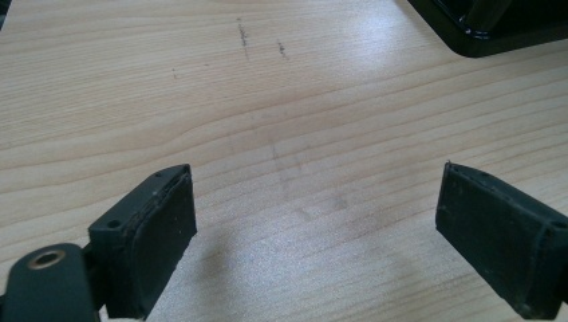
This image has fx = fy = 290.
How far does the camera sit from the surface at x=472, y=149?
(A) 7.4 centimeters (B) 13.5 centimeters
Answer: (B) 13.5 centimeters
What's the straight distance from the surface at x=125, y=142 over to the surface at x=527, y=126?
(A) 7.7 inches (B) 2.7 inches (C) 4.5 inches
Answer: (A) 7.7 inches
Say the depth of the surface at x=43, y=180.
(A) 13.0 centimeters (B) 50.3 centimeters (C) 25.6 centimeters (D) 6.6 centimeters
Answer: (A) 13.0 centimeters
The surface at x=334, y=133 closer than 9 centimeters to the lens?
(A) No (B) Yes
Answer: (A) No
